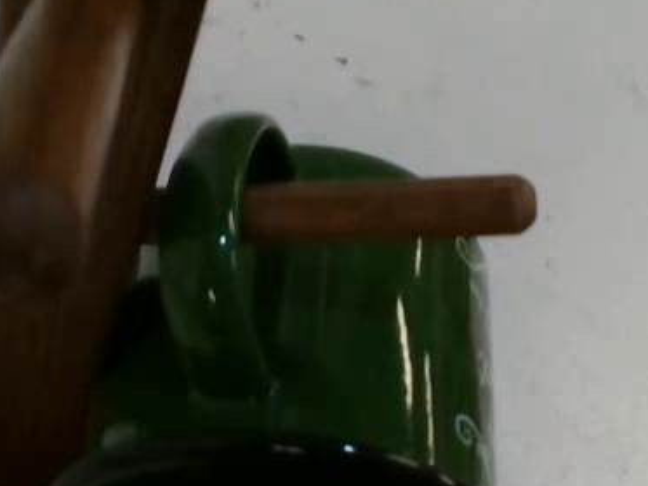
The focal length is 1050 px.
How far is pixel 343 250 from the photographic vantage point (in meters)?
0.205

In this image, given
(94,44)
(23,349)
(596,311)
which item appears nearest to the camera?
(94,44)

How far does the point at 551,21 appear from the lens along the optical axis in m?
0.451

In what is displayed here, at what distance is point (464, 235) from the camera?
6.31 inches

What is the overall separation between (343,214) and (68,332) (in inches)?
2.37

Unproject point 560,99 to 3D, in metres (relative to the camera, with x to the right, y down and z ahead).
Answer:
(0.096, -0.058, 0.428)

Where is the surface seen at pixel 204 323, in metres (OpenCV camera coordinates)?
(-0.019, 0.013, 0.167)

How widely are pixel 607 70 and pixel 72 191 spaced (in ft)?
1.336

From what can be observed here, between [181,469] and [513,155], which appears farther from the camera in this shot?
[513,155]

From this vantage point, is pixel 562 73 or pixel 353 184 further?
pixel 562 73

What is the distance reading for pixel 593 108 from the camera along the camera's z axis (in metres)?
0.431

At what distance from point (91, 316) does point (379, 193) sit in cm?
5.9

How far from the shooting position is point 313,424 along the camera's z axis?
0.175 metres

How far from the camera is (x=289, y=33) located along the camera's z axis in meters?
0.405

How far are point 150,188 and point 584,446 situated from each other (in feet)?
0.758

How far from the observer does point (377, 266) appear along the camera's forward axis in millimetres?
204

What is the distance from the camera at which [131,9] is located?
0.106m

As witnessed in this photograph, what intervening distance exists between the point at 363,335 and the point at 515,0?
0.969 ft

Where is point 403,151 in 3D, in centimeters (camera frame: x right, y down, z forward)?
(3.0, -3.4, 39.1)

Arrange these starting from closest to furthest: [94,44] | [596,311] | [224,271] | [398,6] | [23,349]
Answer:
[94,44]
[224,271]
[23,349]
[596,311]
[398,6]

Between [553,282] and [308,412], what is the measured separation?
0.723 ft

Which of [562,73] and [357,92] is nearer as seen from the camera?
[357,92]

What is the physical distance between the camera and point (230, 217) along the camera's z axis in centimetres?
16.7
